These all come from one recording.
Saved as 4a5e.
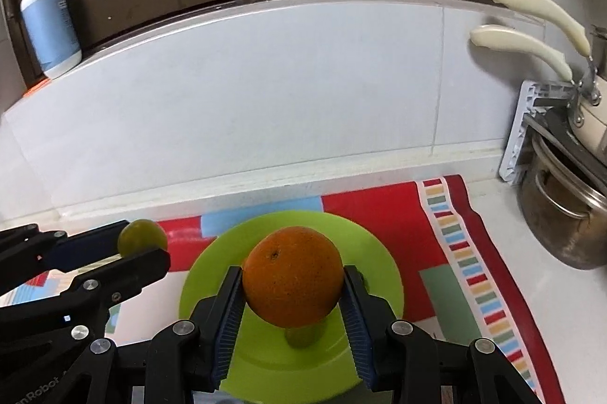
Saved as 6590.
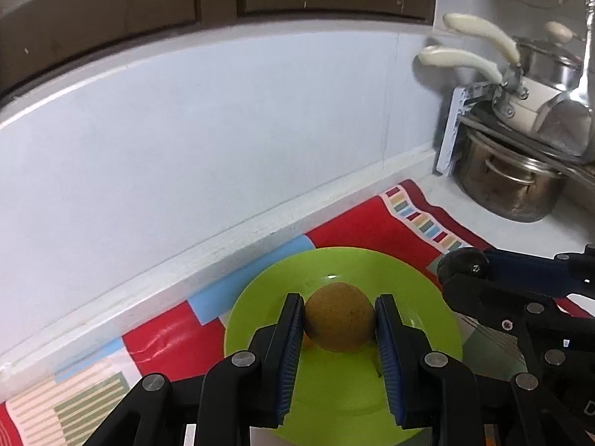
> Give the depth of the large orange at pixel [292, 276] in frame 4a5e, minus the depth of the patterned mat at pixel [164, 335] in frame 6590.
-0.151 m
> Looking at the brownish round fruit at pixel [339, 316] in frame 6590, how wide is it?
0.025 m
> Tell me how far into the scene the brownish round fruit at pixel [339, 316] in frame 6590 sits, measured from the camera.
0.103 m
